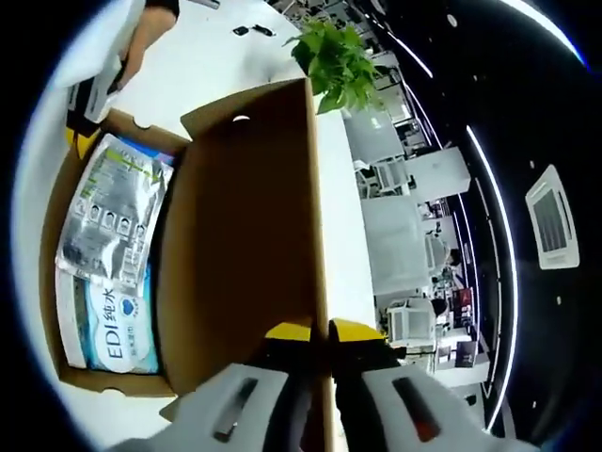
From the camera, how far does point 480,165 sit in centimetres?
306.6

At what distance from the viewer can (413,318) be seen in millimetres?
2009

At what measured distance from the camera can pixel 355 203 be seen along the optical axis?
84.5 centimetres

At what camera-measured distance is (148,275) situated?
156mm

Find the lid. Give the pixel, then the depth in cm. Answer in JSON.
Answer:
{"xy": [248, 236], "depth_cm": 16.4}

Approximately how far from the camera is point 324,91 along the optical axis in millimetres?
464

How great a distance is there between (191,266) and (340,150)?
84.3 cm

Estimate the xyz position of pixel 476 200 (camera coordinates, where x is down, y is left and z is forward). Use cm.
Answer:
(-71.7, -391.4, 358.9)

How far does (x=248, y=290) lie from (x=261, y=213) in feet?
0.218

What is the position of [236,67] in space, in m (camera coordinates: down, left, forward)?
(-0.465, 0.223, 0.393)

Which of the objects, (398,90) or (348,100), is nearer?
(348,100)

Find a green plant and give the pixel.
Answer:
(341, 58)

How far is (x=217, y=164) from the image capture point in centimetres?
19.0

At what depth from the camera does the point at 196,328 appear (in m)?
0.145

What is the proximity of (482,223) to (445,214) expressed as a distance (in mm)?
1078

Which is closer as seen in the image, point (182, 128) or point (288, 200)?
point (288, 200)

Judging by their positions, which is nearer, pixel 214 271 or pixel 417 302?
pixel 214 271

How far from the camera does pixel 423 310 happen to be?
195.0 cm

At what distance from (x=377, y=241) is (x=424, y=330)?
6.155 ft
